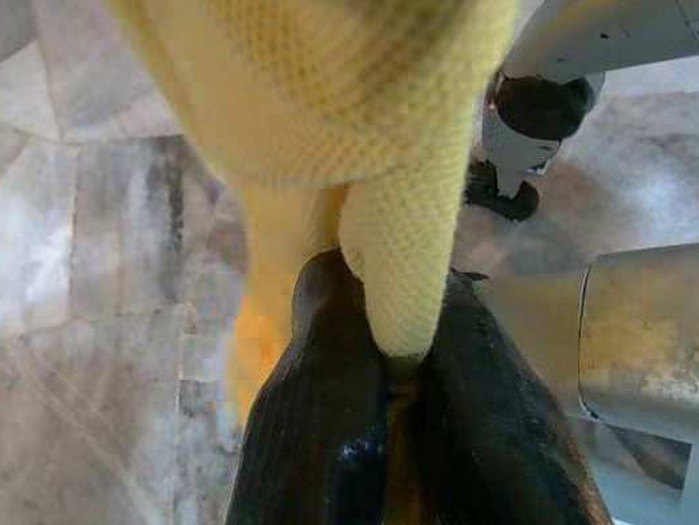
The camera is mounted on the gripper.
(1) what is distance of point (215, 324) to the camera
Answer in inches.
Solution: 31.7 in
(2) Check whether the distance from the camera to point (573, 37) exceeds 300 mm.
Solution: yes
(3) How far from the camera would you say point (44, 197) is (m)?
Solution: 0.805 m
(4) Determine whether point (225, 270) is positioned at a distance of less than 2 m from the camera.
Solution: yes
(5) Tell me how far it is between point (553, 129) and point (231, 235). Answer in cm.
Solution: 50.6 cm
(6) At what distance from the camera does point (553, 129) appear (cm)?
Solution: 48.6 cm
